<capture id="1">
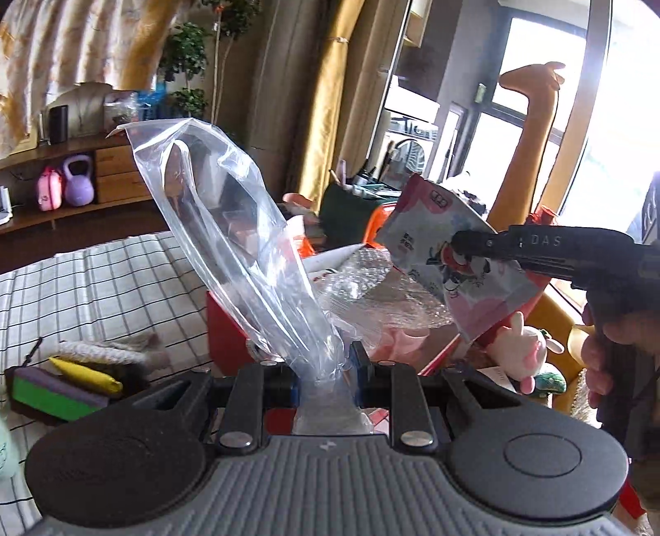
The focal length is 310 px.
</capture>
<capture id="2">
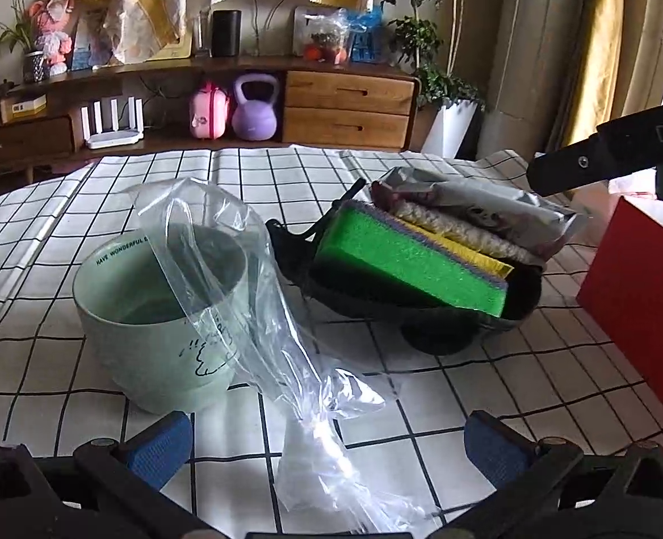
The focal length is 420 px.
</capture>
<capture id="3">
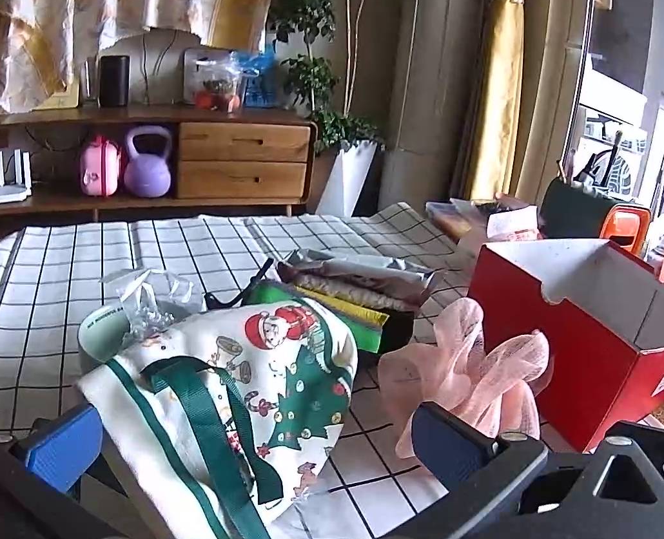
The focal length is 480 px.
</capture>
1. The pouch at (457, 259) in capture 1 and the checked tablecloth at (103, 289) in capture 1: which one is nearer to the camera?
the pouch
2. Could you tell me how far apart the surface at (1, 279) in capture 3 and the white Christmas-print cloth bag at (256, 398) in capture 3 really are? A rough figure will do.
approximately 40 cm
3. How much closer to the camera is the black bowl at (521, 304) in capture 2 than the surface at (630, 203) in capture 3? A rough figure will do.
46 cm
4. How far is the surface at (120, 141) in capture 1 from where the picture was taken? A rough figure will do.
approximately 120 cm
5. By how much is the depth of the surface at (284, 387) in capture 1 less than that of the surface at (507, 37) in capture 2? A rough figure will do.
143 cm
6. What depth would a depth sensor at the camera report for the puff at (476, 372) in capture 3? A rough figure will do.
approximately 32 cm
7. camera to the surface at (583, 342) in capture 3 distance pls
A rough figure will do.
approximately 37 cm
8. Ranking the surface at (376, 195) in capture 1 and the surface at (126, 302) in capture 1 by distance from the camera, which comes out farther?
the surface at (376, 195) in capture 1
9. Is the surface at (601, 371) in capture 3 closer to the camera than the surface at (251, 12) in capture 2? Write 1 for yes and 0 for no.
1
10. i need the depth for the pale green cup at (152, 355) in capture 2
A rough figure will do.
approximately 16 cm
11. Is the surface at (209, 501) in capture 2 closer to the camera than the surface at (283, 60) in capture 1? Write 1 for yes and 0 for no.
1
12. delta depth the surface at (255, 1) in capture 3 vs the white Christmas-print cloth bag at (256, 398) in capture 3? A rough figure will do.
approximately 142 cm
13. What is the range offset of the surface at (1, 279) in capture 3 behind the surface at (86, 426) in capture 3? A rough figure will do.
approximately 35 cm
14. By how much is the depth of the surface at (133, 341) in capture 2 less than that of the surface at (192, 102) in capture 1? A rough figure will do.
124 cm
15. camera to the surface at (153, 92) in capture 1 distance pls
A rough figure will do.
approximately 131 cm
